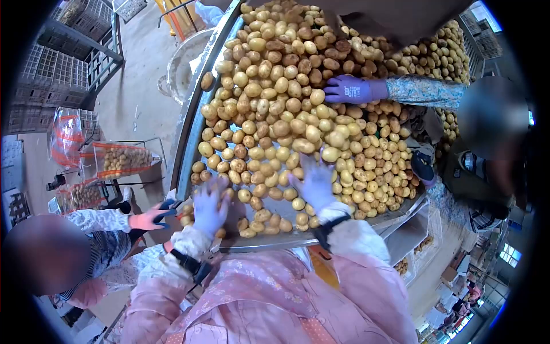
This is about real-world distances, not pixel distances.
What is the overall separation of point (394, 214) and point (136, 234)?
124.4 centimetres

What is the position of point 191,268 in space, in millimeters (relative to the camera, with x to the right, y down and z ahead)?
(-185, 235, 339)

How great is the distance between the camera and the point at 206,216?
0.408 meters

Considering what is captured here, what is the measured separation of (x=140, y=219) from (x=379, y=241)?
2.227 ft

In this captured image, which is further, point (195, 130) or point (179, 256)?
point (195, 130)

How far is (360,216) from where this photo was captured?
0.523 metres

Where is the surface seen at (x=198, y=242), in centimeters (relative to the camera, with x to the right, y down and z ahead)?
(-17.0, 17.6, 37.2)

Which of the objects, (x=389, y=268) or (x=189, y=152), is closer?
(x=389, y=268)

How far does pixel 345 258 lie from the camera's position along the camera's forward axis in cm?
30.7

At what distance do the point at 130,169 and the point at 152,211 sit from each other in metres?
0.669

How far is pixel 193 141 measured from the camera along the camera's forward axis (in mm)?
493

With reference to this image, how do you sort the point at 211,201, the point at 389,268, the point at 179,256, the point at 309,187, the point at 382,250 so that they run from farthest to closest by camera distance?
1. the point at 309,187
2. the point at 211,201
3. the point at 179,256
4. the point at 382,250
5. the point at 389,268

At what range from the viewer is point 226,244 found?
1.716ft

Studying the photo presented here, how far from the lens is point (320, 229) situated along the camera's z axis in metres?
0.420

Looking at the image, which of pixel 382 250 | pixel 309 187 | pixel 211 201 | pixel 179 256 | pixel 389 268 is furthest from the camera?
pixel 309 187

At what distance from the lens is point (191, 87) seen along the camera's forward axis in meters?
0.430

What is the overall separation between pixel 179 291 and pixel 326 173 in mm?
483

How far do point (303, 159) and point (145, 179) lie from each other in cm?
128.6

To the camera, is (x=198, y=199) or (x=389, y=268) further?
(x=198, y=199)

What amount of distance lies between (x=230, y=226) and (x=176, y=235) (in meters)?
0.233

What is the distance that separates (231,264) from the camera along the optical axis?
392 millimetres

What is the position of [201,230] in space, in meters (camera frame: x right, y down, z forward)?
(-0.166, 0.149, 0.391)

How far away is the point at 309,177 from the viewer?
47.9 centimetres
